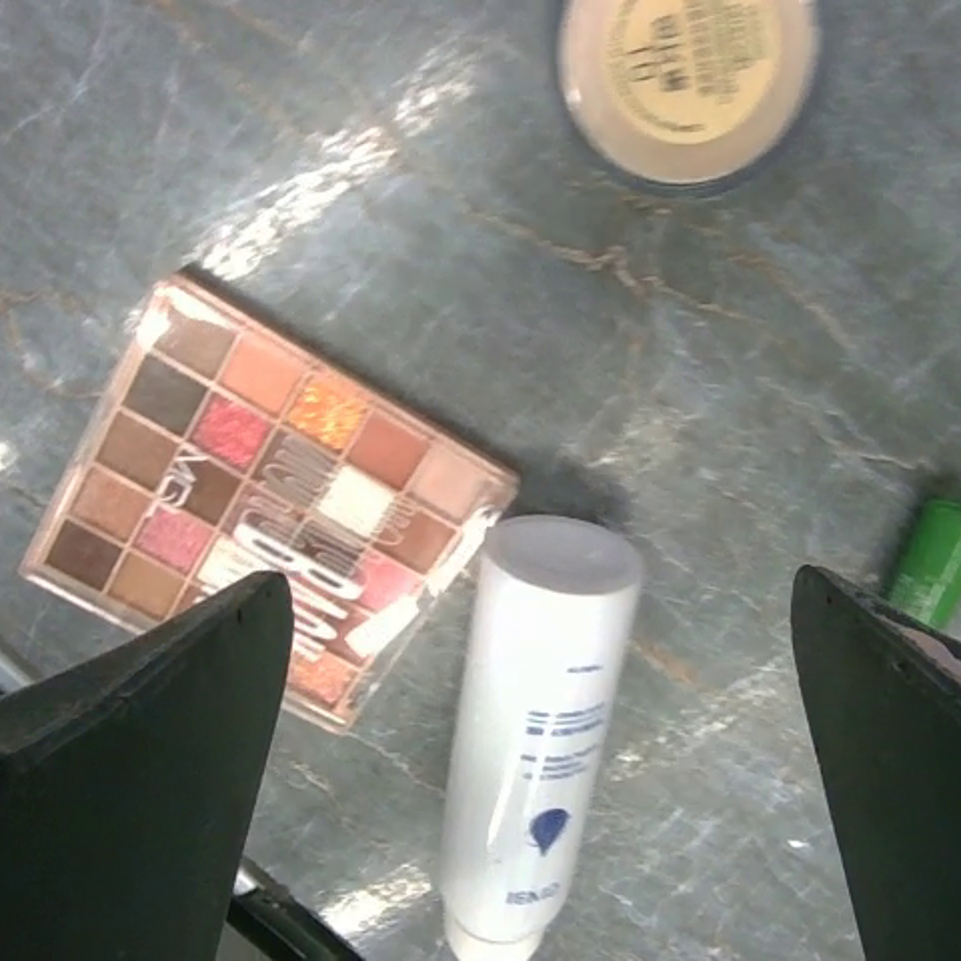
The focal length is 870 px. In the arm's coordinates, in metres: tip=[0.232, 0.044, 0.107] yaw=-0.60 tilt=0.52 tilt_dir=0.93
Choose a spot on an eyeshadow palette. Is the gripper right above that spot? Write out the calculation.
Eyeshadow palette: at (255, 465)
Where the gripper would land: (532, 426)
Gap right in the image ≈ -0.076 m
Gap up in the image ≈ -0.008 m
Image right, in the arm's axes = (cos(yaw), sin(yaw)) = (cos(-0.60), sin(-0.60)) = (0.825, -0.565)
Image up, in the arm's axes = (-sin(yaw), cos(yaw)) = (0.565, 0.825)
Move = gap right × image right + gap up × image up = -0.076 × (0.825, -0.565) + (-0.008) × (0.565, 0.825) = (-0.067, 0.036) m
New position = tip + move = (0.232, 0.044) + (-0.067, 0.036) = (0.165, 0.080) m
Distance to move = √((-0.067)² + 0.036²) = 0.076 m
Lined up (within 0.02 m)? 0.076 ≥ 0.02, so no
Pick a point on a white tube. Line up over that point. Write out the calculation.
White tube: at (561, 569)
Where the gripper would land: (532, 426)
Gap right in the image ≈ 0.006 m
Gap up in the image ≈ -0.028 m
Image right, in the arm's axes = (cos(yaw), sin(yaw)) = (cos(-0.60), sin(-0.60)) = (0.825, -0.565)
Image up, in the arm's axes = (-sin(yaw), cos(yaw)) = (0.565, 0.825)
Move = gap right × image right + gap up × image up = 0.006 × (0.825, -0.565) + (-0.028) × (0.565, 0.825) = (-0.011, -0.026) m
New position = tip + move = (0.232, 0.044) + (-0.011, -0.026) = (0.221, 0.018) m
Distance to move = √((-0.011)² + (-0.026)²) = 0.028 m
Lined up to begin with (within 0.02 m)? 0.028 ≥ 0.02, so no
